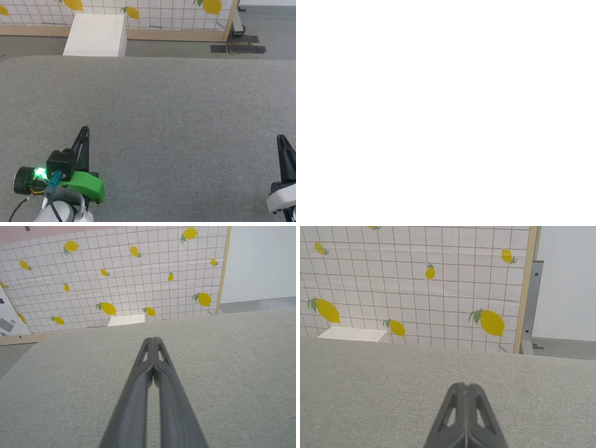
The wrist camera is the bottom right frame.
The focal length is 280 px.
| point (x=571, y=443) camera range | 24.7 cm |
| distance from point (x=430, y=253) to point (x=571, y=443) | 71.6 cm |
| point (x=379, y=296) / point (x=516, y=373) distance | 68.9 cm |
